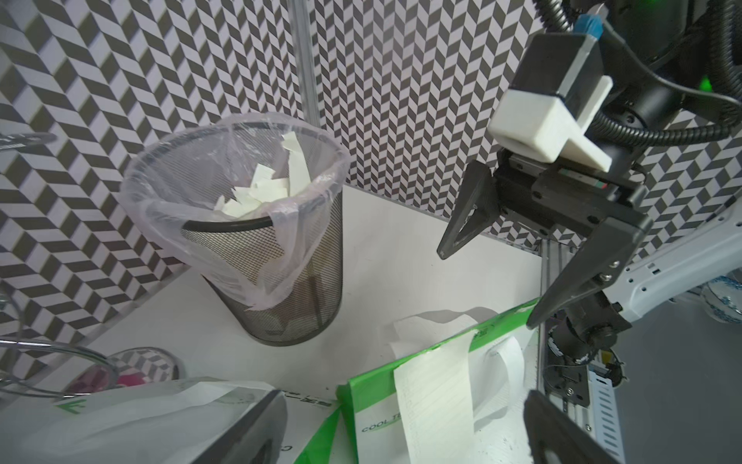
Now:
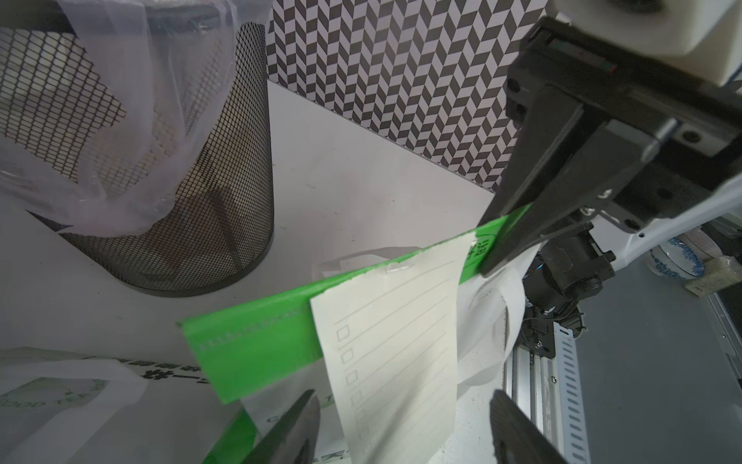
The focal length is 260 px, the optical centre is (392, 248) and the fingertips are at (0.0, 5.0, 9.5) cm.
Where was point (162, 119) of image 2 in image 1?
[295, 250]
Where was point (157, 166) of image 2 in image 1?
[290, 273]
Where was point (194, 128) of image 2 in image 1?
[309, 251]
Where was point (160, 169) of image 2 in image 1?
[291, 274]
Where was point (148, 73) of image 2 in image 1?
[295, 233]
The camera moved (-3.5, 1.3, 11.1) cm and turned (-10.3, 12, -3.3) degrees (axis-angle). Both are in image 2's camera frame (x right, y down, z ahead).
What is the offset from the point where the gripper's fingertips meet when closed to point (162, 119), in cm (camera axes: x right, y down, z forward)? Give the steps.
Same point in image 1: (295, 250)
Lens distortion: small, but non-square pixels can throw off triangulation
Depth: about 14.5 cm
Right of the camera: about -13.0 cm
Down from the camera: about -6.8 cm
From the fingertips = (right, down, depth) - fingertips = (-13.0, -6.8, 14.5) - (0.0, 5.0, 9.5) = (-13.0, -11.8, 5.0) cm
Would the fingertips close on that exact spot? no
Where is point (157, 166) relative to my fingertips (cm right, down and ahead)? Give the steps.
Same point in image 1: (290, 273)
Lens distortion: small
With the camera's turn undone = (290, 273) rotated by (10.3, -12, 3.3) degrees = (220, 218)
Parallax in x = 220 - 157 = 63 px
Pixels from centre = 220 - 392 = -172 px
Depth = (focal length * move right - pixels from centre * move ahead) / parallax = (260 * (-3.5) - (-172) * 11.1) / 63 = (-910 - (-1909.2)) / 63 = 999.2 / 63 = 15.9 cm
Right of the camera: about -14.6 cm
Down from the camera: about -4.8 cm
From the fingertips = (right, down, depth) - fingertips = (-14.6, -4.8, 15.9) - (0.0, 5.0, 9.5) = (-14.6, -9.8, 6.4) cm
Would the fingertips close on that exact spot? no
